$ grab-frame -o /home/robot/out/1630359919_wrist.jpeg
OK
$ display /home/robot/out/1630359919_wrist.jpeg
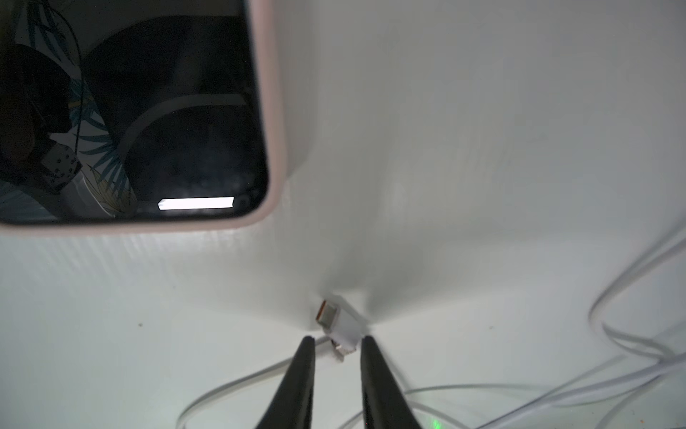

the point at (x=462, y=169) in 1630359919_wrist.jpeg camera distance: 7.0 centimeters
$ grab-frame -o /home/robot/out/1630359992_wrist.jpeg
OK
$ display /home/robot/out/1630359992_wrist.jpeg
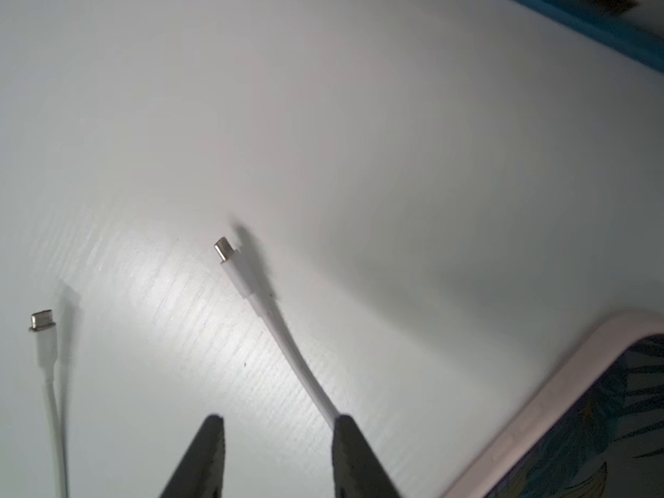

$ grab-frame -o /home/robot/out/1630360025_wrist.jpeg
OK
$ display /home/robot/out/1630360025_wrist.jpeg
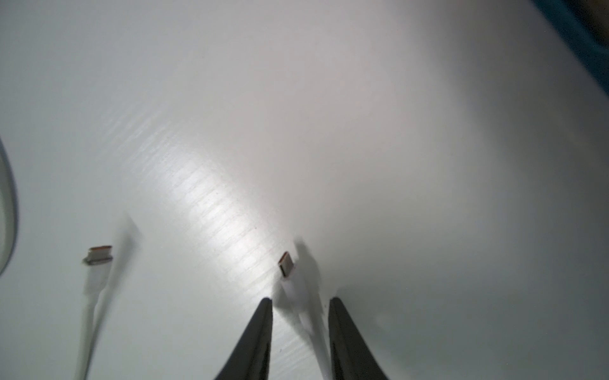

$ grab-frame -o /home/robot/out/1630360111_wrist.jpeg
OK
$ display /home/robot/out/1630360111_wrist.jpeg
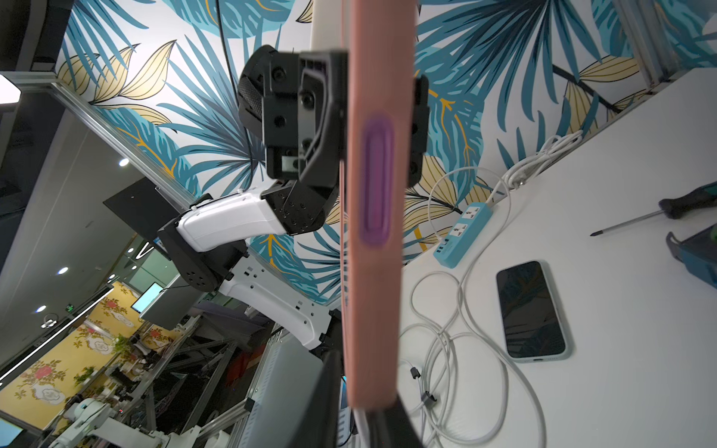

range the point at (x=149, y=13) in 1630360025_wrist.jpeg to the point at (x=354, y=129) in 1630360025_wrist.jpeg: 10.0 centimeters
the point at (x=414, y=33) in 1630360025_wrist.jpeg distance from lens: 7.8 centimeters
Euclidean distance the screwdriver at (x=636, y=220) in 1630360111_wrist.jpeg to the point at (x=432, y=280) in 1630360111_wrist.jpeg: 33.7 centimeters
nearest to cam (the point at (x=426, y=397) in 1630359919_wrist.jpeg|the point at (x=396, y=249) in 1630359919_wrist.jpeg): the point at (x=396, y=249) in 1630359919_wrist.jpeg
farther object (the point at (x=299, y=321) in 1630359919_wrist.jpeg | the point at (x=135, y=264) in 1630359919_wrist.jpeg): the point at (x=299, y=321) in 1630359919_wrist.jpeg
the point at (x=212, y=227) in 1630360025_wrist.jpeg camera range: 10.0 centimeters
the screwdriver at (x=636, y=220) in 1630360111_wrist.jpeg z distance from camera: 35.1 centimeters
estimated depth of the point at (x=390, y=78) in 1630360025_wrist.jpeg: 8.1 centimeters
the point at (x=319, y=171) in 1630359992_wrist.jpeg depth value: 13.6 centimeters
